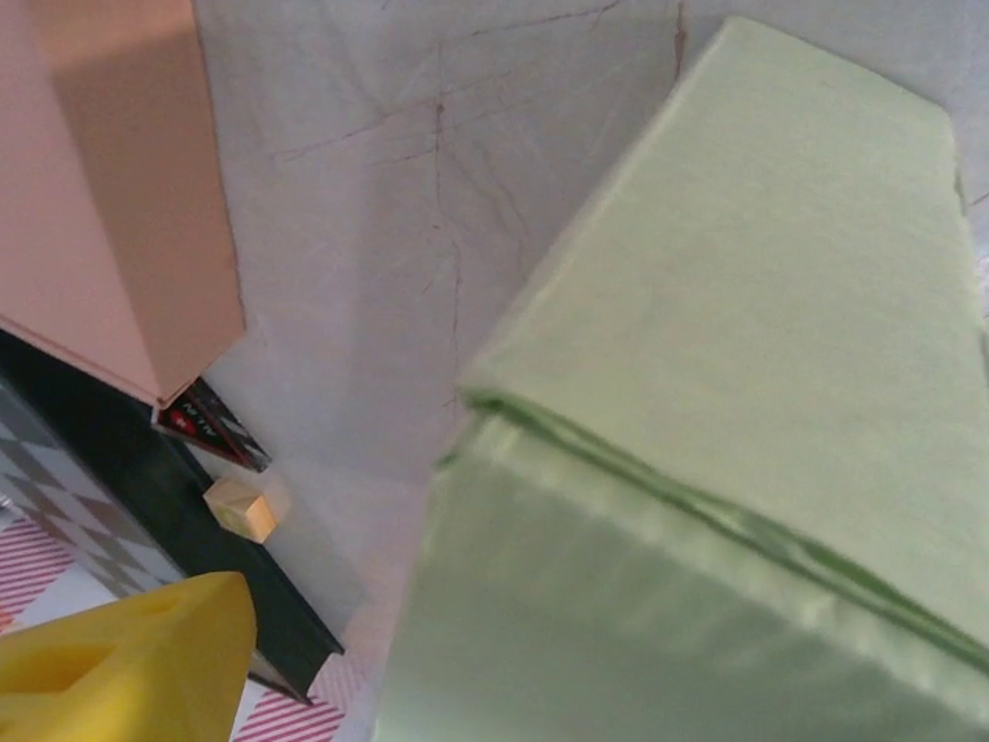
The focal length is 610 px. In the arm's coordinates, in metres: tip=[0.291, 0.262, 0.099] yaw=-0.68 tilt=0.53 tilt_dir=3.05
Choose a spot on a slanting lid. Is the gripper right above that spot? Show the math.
Slanting lid: at (750, 320)
Spot straight below the gripper: (647, 303)
Offset right in the image ≈ 0.021 m
Offset up in the image ≈ 0.055 m (measured in the arm's xy plane; from this camera angle, the point appears below the landing spot)
Image right, in the arm's axes = (cos(yaw), sin(yaw)) = (cos(-0.68), sin(-0.68)) = (0.778, -0.629)
Image up, in the arm's axes = (-sin(yaw), cos(yaw)) = (0.629, 0.778)
Move = offset right * image right + offset up * image up = 0.021 * (0.778, -0.629) + 0.055 * (0.629, 0.778) = (0.051, 0.030) m
New position = tip + move = (0.291, 0.262) + (0.051, 0.030) = (0.342, 0.292) m
Length of the move = sqrt(0.051^2 + 0.030^2) = 0.059 m
Lined up (within 0.02 m)? 0.059 >= 0.02, so no
